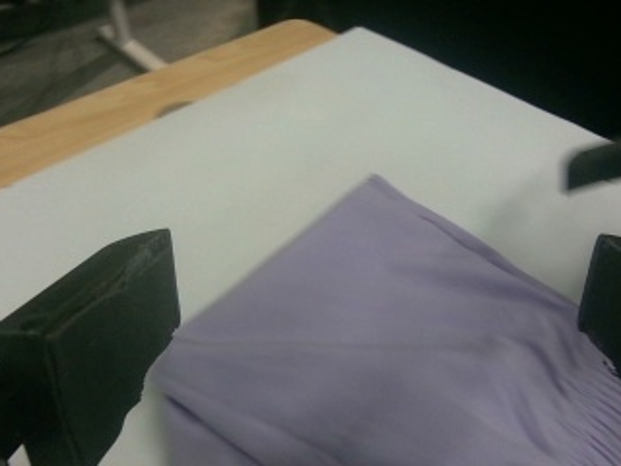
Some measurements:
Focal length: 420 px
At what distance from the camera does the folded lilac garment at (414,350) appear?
23.6 centimeters
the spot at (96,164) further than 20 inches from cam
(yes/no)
No
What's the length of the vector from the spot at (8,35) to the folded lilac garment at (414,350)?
194.5 centimeters
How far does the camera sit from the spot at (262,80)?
41.0 centimeters
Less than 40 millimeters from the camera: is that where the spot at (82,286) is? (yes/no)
No
